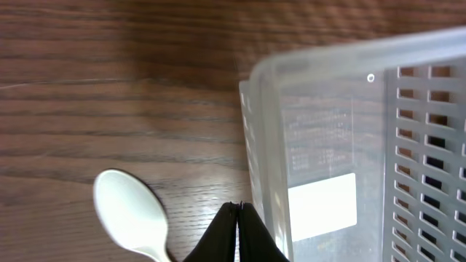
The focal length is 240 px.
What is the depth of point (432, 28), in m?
0.16
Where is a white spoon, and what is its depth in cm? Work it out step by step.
Location: (128, 207)
Edge pixels: (110, 235), (157, 200)
Size in pixels = sqrt((157 - 110)**2 + (235 - 200)**2) = 59 px
Physical size ~ 4.0 cm
Depth = focal length * physical size / size in pixels = 240 * 4.0 / 59 = 16.3 cm
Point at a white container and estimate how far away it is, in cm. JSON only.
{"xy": [354, 106], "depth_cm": 16.3}
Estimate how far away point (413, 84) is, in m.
0.16
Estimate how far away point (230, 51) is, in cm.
14.2
